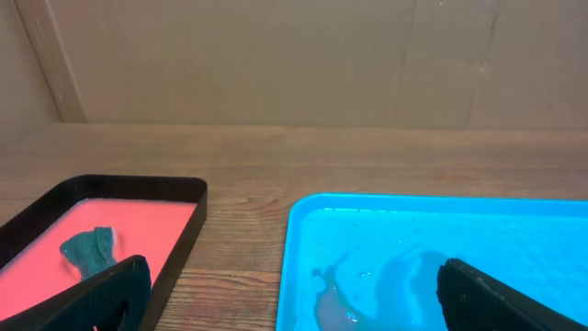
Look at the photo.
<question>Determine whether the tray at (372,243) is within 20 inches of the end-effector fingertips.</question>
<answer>Yes</answer>
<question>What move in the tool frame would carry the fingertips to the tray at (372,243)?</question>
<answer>Right by 3.3 inches; down by 5.8 inches; forward by 7.3 inches</answer>
